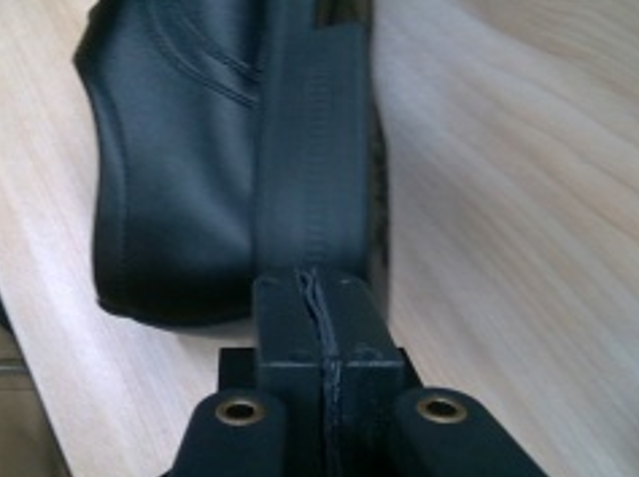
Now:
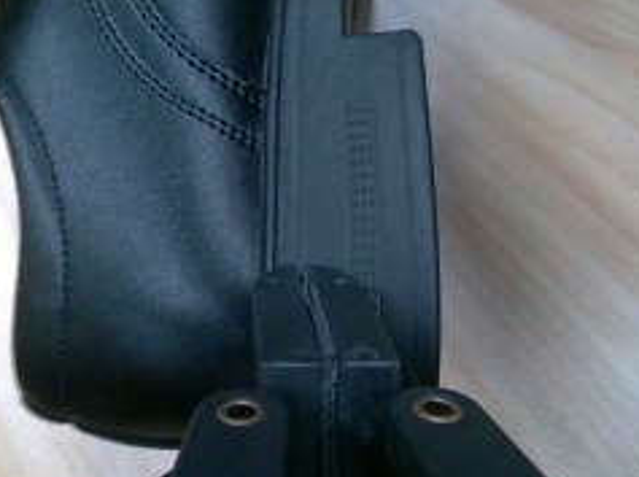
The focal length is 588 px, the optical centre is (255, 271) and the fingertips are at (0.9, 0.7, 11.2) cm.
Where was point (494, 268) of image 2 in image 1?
[469, 223]
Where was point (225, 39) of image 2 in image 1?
[235, 39]
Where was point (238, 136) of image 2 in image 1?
[243, 101]
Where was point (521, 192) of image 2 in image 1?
[493, 165]
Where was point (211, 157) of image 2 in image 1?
[227, 116]
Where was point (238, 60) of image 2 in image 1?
[244, 52]
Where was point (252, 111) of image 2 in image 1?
[251, 84]
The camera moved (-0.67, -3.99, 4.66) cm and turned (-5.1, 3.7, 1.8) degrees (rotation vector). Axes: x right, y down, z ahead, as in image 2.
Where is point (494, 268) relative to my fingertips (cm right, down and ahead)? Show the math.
In image 1: (469, 223)
Lens distortion: small
With the camera's turn undone = (469, 223) rotated by (5.1, -3.7, -1.8) degrees = (427, 165)
Disparity in y = 165 - 268 = -103 px
Pixels from centre = 165 - 271 = -106 px
Depth = (focal length · move down - pixels from centre · move ahead) / disparity = (588 · (-3.99) - (-106) · 4.66) / (-103) = (-2346.12 - (-493.96)) / (-103) = -1852.16 / (-103) = 18.0 cm
Right of the camera = (x - centre x) · depth / focal length = (494 - 255) · 18.0 / 588 = 7.3 cm
Down from the camera = (y - centre y) · depth / focal length = (268 - 271) · 18.0 / 588 = -0.1 cm
From the fingertips = (right, down, depth) - fingertips = (7.3, -0.1, 18.0) - (0.9, 0.7, 11.2) = (6.4, -0.8, 6.8) cm
Would the fingertips close on that exact spot? no
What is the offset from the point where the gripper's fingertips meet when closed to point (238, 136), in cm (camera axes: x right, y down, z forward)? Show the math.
In image 1: (243, 101)
Lens distortion: small
With the camera's turn undone = (243, 101) rotated by (5.1, -3.7, -1.8) degrees = (198, 43)
Disparity in y = 43 - 136 = -93 px
Pixels from centre = 43 - 271 = -228 px
Depth = (focal length · move down - pixels from centre · move ahead) / disparity = (588 · (-3.99) - (-228) · 4.66) / (-93) = (-2346.12 - (-1062.48)) / (-93) = -1283.64 / (-93) = 13.8 cm
Right of the camera = (x - centre x) · depth / focal length = (238 - 255) · 13.8 / 588 = -0.4 cm
Down from the camera = (y - centre y) · depth / focal length = (136 - 271) · 13.8 / 588 = -3.2 cm
From the fingertips = (right, down, depth) - fingertips = (-0.4, -3.2, 13.8) - (0.9, 0.7, 11.2) = (-1.3, -3.9, 2.6) cm
Would the fingertips close on that exact spot? no
